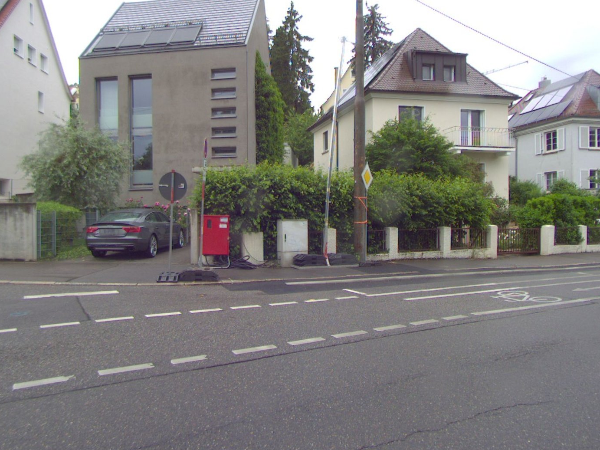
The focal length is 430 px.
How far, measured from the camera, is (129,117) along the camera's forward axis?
18.6 m

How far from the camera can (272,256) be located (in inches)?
455

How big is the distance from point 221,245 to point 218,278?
1.97 m

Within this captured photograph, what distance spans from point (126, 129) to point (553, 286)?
1670 centimetres

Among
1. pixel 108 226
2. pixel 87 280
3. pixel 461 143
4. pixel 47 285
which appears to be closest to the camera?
pixel 47 285

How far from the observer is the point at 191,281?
8.58 metres

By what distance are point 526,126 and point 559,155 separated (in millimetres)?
3684

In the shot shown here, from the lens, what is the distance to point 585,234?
20189 millimetres

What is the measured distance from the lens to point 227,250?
446 inches

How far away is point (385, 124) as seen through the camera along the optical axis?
20020 millimetres

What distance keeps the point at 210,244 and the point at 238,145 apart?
845 cm

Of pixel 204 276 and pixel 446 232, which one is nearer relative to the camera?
pixel 204 276

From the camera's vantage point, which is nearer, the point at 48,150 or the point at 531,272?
the point at 531,272

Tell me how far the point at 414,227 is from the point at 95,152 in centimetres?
1130

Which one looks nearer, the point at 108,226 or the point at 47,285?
the point at 47,285

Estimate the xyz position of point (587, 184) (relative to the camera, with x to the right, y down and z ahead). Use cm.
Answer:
(1986, -274, 3189)

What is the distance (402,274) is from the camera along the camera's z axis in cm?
1066

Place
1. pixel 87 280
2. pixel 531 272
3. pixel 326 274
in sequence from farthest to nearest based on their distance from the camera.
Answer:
pixel 531 272 > pixel 326 274 > pixel 87 280

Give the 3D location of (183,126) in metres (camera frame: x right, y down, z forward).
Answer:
(-5.13, -4.13, 18.22)

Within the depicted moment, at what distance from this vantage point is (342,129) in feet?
91.4

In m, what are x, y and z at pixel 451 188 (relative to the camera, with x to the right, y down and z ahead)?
(5.17, -1.22, 15.31)

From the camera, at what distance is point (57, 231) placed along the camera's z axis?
12285mm

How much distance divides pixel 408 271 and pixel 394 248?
3.13 metres
